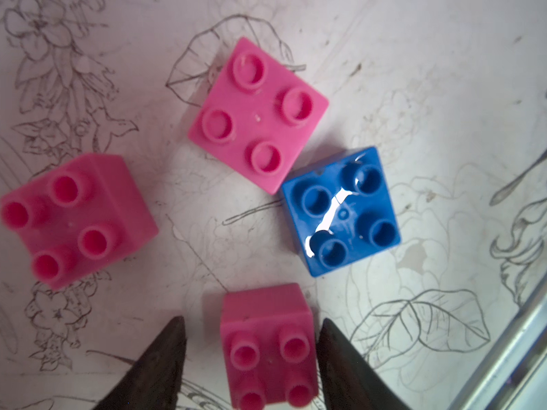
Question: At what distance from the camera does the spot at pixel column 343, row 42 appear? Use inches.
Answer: The spot at pixel column 343, row 42 has a depth from the camera of 3.4 in.

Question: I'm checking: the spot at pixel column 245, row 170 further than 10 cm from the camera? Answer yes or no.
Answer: No.

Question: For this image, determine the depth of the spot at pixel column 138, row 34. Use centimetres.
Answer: The spot at pixel column 138, row 34 has a depth from the camera of 7.7 cm.

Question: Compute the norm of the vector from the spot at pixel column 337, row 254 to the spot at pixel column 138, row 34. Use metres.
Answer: Taking depth into account, the spot at pixel column 337, row 254 and the spot at pixel column 138, row 34 are 0.098 m apart.

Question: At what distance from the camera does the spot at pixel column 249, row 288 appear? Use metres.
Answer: The depth of the spot at pixel column 249, row 288 is 0.096 m.

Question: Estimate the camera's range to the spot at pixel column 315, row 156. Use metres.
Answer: In this image, the depth of the spot at pixel column 315, row 156 is roughly 0.091 m.

